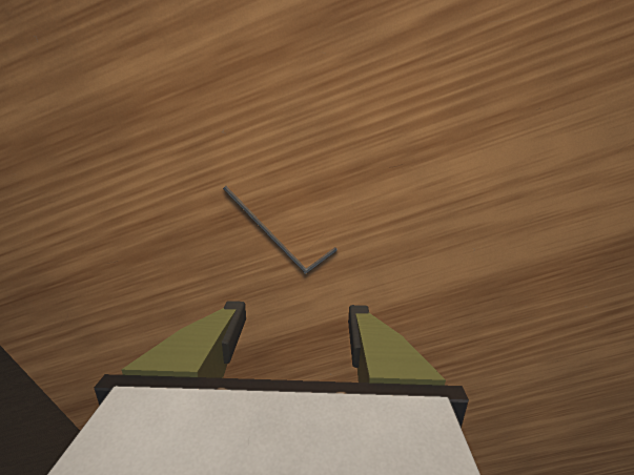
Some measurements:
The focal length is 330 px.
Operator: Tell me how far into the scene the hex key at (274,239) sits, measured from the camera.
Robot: It's roughly 220 mm from the lens.
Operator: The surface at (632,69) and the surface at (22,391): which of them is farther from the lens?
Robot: Looks like the surface at (22,391).
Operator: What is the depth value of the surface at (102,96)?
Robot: Depth: 189 mm.
